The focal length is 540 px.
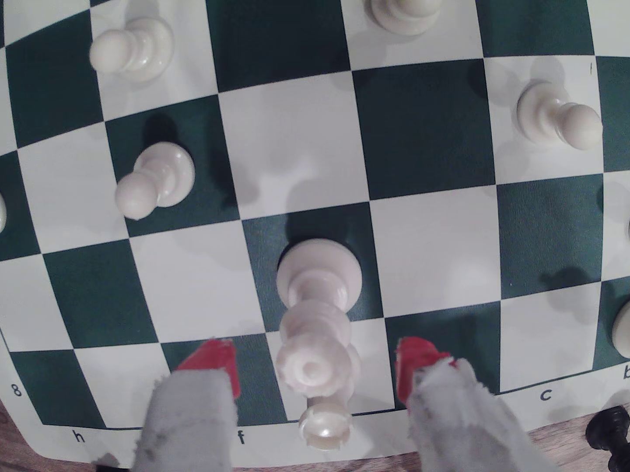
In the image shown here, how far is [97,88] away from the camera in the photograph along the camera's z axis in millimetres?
144

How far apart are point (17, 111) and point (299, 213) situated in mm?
102

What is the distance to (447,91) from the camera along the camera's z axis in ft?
0.46

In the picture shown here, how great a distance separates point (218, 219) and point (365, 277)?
4.6 cm

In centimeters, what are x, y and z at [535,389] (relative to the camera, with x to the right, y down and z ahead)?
(7.7, 5.5, 17.1)

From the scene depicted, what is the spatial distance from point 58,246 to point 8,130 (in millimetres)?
45

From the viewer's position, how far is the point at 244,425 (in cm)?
18.1

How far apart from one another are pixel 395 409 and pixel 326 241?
66mm

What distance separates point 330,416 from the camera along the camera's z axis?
0.454ft

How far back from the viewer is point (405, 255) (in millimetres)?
157

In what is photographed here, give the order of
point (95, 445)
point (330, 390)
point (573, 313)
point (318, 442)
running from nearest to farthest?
point (330, 390), point (318, 442), point (573, 313), point (95, 445)

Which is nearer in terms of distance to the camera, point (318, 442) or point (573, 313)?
point (318, 442)

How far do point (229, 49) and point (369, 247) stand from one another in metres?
0.07

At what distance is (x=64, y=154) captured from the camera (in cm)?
15.1

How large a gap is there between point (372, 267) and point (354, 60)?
0.198ft

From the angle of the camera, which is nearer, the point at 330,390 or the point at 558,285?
the point at 330,390

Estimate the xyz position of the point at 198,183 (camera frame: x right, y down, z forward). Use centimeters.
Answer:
(-3.4, -1.5, 15.3)

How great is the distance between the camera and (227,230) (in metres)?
0.16

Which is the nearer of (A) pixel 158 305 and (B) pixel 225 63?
(B) pixel 225 63

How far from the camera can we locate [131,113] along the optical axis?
0.15m

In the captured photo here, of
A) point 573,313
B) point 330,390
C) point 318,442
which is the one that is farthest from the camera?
point 573,313

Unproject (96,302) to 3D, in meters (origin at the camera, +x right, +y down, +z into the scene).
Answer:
(-0.074, 0.022, 0.167)

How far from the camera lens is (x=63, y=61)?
141 mm
